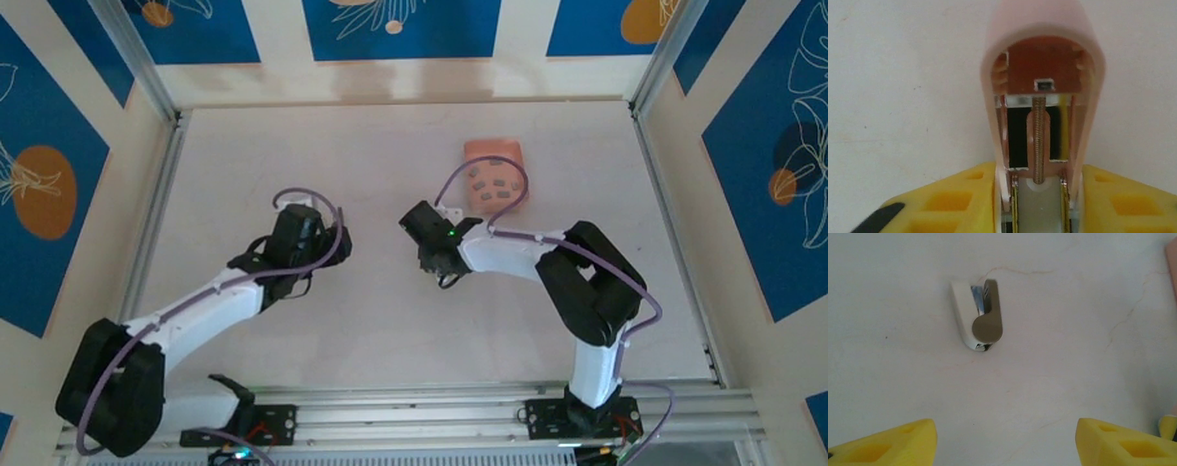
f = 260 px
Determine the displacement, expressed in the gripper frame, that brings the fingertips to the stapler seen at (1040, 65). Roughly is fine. left by 0 cm; up by 5 cm; back by 1 cm
